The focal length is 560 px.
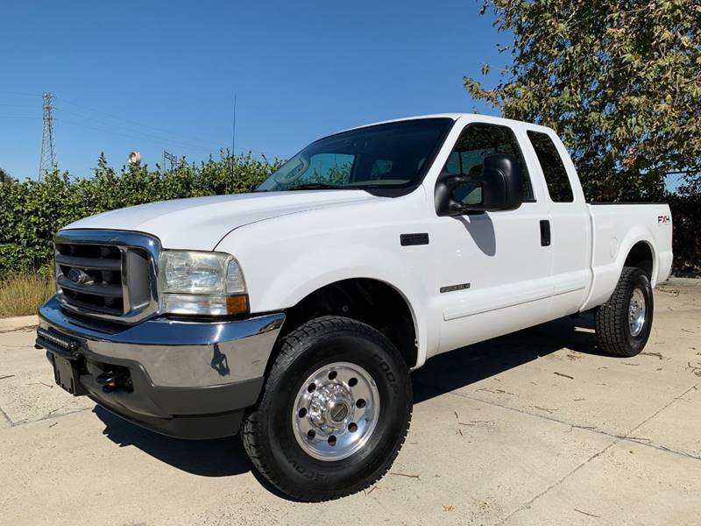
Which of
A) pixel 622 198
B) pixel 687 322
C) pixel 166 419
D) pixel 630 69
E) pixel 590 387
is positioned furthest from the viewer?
pixel 622 198

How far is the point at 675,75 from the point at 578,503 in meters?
7.50

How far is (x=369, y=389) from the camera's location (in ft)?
9.34

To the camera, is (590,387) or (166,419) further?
(590,387)

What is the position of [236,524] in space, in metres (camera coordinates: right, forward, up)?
(-0.52, 2.54, -1.20)

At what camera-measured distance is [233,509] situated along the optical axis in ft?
8.74

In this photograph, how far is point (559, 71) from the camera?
9039 millimetres

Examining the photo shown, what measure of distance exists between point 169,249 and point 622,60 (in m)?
7.90

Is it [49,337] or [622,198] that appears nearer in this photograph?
[49,337]

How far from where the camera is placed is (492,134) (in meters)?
3.96

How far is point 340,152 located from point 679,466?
2.87 metres

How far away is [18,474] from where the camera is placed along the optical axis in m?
3.06

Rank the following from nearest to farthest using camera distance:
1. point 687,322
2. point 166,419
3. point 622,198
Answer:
point 166,419 < point 687,322 < point 622,198

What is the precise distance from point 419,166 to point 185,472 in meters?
2.21

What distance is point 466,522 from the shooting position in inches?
99.4

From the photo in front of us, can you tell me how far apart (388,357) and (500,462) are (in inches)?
36.5

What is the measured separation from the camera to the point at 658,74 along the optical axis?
26.2ft

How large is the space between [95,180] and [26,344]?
3.37 metres

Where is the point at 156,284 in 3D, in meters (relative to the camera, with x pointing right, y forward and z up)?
(-0.83, 2.36, -0.09)

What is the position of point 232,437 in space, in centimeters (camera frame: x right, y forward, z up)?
(-77, 363, -114)

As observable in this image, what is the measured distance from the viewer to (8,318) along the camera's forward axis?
7.16m

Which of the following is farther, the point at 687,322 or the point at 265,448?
the point at 687,322

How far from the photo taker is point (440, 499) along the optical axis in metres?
2.72
